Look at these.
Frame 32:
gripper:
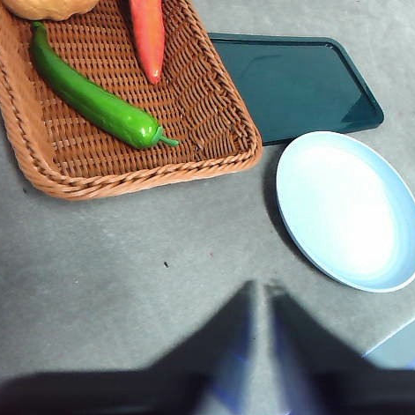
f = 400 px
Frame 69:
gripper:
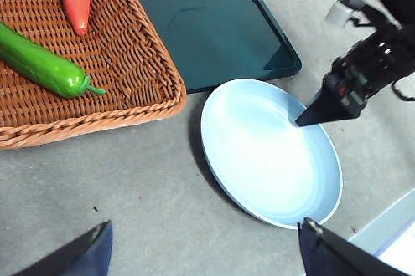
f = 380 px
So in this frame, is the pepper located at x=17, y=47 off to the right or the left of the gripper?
Left

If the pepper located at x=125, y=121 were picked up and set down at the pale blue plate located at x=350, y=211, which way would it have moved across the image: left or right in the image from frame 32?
Right

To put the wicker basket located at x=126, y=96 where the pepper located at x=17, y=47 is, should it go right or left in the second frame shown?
Left

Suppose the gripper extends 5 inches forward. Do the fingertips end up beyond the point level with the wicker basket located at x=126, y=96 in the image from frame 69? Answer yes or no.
No

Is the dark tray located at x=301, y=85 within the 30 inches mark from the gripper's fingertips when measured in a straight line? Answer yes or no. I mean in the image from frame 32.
Yes

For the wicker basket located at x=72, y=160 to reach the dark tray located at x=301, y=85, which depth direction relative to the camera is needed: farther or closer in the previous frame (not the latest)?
Farther

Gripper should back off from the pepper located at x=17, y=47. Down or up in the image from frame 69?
Down

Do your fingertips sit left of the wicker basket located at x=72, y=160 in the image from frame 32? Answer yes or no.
No

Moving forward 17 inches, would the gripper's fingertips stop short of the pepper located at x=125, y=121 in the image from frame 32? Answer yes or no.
No

